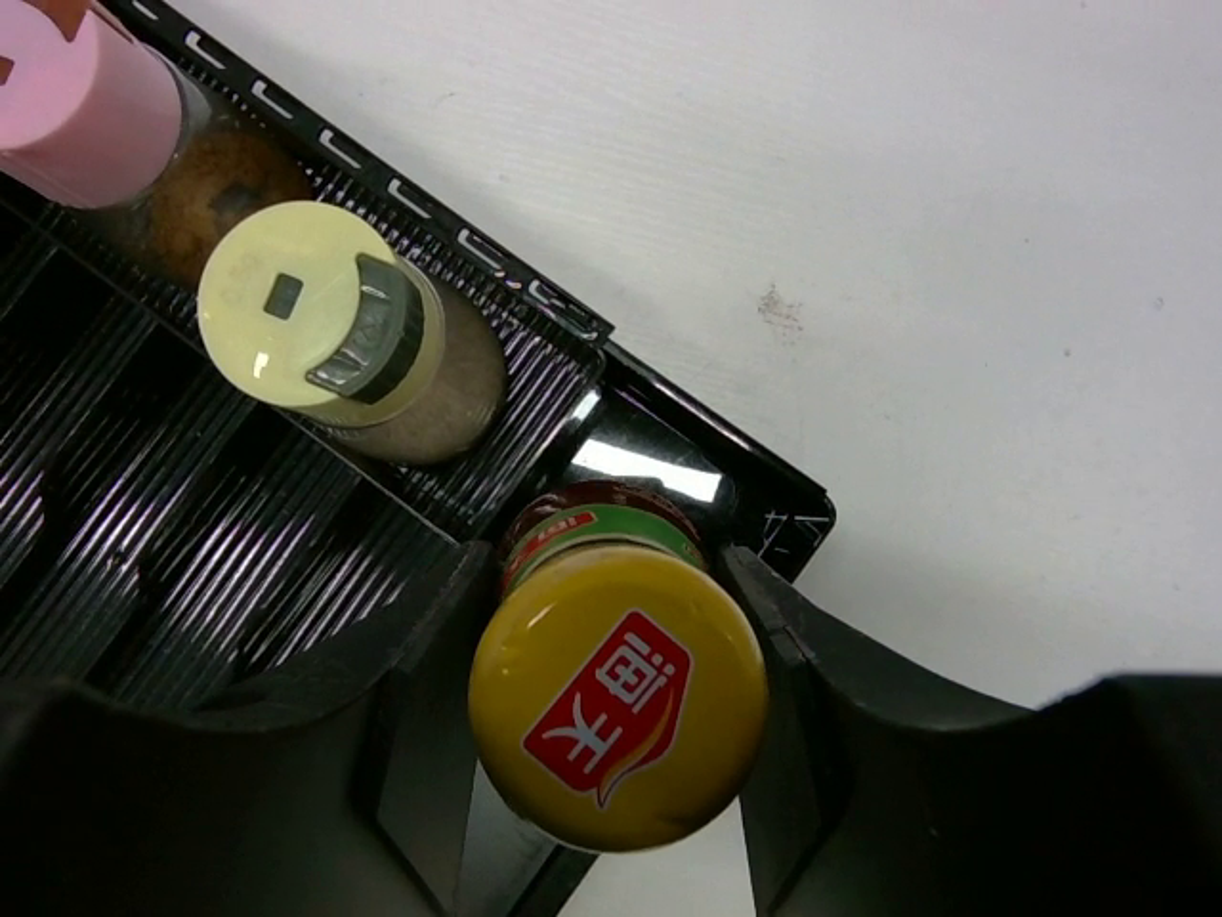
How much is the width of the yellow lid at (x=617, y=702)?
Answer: About 3.3 centimeters.
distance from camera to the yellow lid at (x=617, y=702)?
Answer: About 8.0 centimeters.
